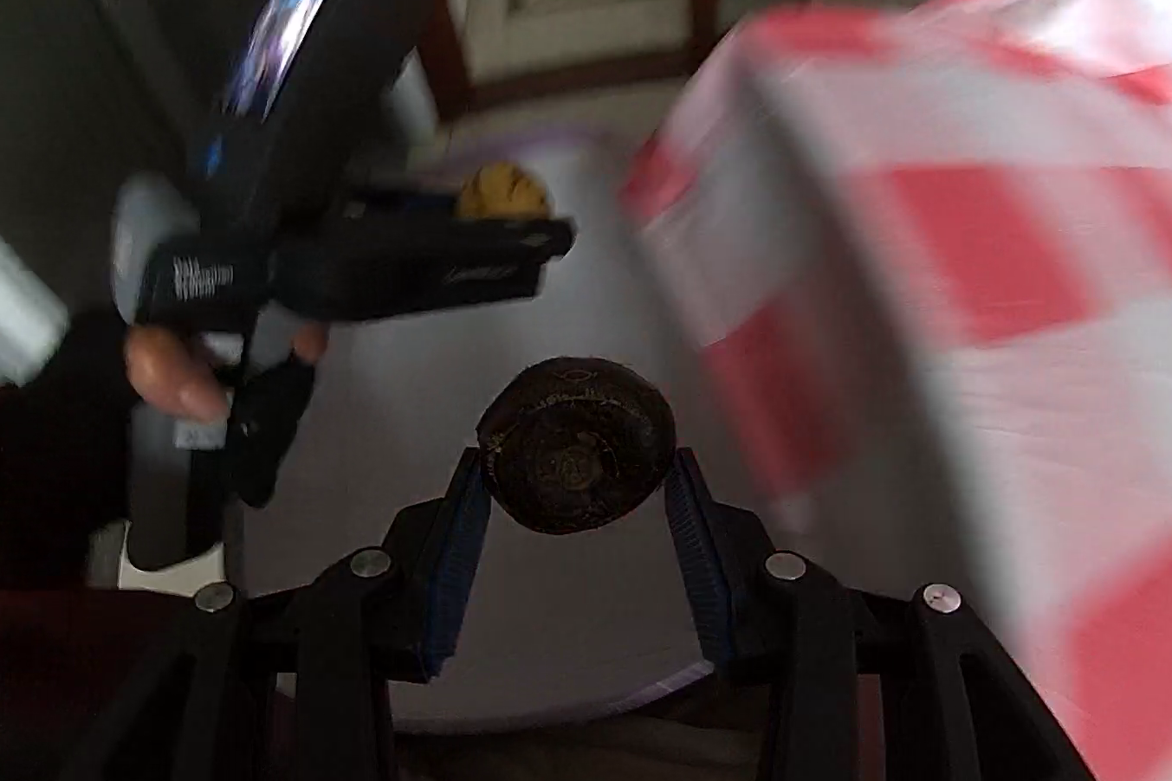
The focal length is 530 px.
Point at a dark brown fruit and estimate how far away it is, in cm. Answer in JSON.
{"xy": [575, 440], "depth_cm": 11.1}
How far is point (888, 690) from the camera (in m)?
0.061
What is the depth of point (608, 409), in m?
0.110
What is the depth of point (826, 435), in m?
0.134
